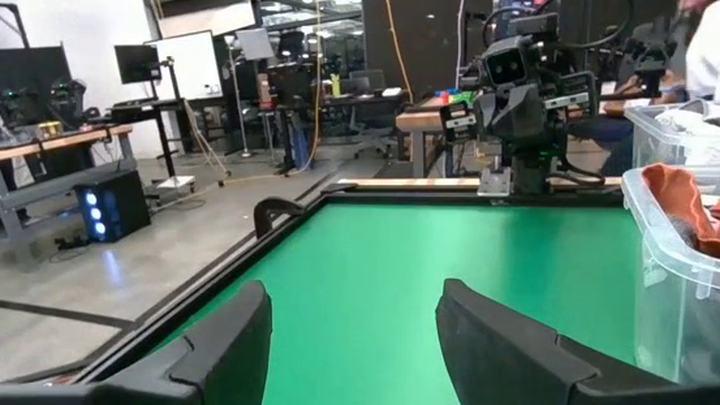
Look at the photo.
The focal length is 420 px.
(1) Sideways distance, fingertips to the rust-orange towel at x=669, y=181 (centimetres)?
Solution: 21.9 centimetres to the right, more or less.
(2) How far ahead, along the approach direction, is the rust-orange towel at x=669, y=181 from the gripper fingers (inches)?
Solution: About 6.6 inches, forward only.
